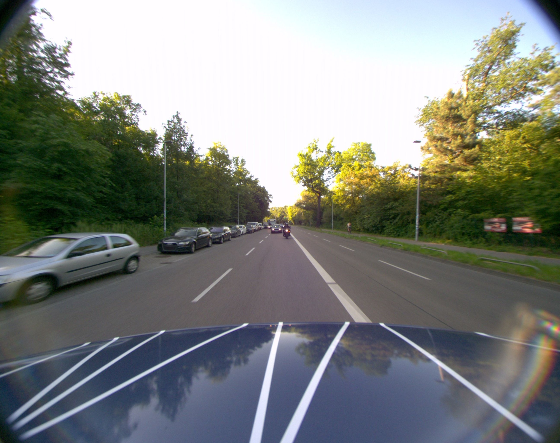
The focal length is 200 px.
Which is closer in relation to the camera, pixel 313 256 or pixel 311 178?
pixel 313 256

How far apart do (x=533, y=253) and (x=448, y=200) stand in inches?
229

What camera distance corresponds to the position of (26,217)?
965cm

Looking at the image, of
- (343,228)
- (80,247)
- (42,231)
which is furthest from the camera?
(343,228)

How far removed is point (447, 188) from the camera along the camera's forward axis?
628 inches

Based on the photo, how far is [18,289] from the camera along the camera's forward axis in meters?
3.98

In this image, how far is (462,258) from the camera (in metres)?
8.59

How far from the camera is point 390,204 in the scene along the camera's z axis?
2133 centimetres

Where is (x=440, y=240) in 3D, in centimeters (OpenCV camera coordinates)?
(1293, 138, 1596)

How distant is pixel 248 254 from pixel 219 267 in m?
3.07

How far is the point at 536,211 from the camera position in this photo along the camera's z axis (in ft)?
30.1

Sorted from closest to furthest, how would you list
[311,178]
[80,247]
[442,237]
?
[80,247]
[442,237]
[311,178]

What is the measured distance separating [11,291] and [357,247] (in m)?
15.4

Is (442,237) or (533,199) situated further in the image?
(442,237)

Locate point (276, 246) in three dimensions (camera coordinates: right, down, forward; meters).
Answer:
(-0.32, 1.63, 13.91)

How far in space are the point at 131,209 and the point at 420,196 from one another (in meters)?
24.6

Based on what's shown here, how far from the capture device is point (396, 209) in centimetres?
2217

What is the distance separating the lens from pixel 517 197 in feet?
37.0

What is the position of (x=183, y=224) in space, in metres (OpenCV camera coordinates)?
(-11.35, 0.05, 22.97)

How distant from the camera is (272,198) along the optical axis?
69.7 m

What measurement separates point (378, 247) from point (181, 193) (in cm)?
2218

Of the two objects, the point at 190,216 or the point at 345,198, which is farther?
the point at 345,198

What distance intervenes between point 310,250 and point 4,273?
421 inches
